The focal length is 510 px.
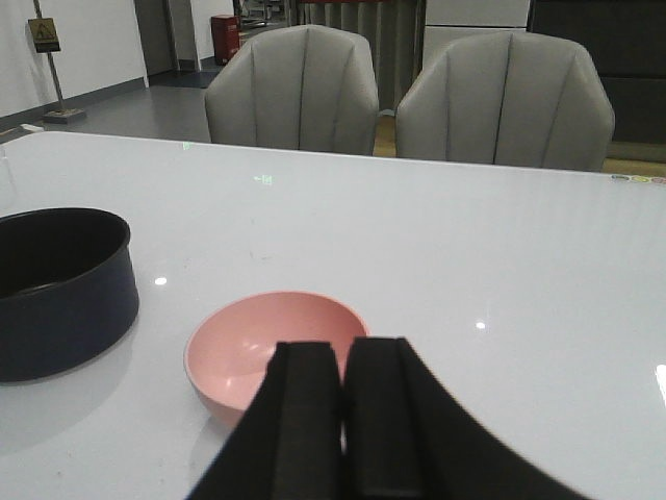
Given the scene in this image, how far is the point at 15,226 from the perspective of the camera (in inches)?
19.86

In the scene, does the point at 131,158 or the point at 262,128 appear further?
the point at 262,128

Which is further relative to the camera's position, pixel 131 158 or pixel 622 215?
pixel 131 158

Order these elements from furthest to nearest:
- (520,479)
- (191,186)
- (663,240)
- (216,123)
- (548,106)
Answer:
(216,123) > (548,106) > (191,186) > (663,240) > (520,479)

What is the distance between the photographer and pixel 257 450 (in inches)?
3.35

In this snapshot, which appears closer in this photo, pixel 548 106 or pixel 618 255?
pixel 618 255

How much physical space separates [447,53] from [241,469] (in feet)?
4.118

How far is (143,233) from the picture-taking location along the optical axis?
661 millimetres

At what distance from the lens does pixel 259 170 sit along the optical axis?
2.824 feet

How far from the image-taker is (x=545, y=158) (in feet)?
3.851

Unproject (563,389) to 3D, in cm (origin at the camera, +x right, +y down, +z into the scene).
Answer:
(18.4, 11.9, 40.8)

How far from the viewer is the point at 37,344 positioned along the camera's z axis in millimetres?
410

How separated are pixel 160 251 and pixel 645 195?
26.25 inches

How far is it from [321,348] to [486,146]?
1.213m

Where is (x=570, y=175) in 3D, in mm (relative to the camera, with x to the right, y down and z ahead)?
(377, -97, 809)

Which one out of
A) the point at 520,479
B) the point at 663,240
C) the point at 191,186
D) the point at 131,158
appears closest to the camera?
the point at 520,479

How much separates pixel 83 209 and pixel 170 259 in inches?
4.32

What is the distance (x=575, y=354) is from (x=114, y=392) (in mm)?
385

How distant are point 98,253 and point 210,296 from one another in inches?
5.24

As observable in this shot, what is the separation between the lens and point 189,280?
0.556 meters

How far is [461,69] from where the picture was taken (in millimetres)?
1206

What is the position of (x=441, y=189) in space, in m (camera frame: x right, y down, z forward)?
(0.168, -0.073, 0.774)

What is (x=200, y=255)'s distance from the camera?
60.5cm
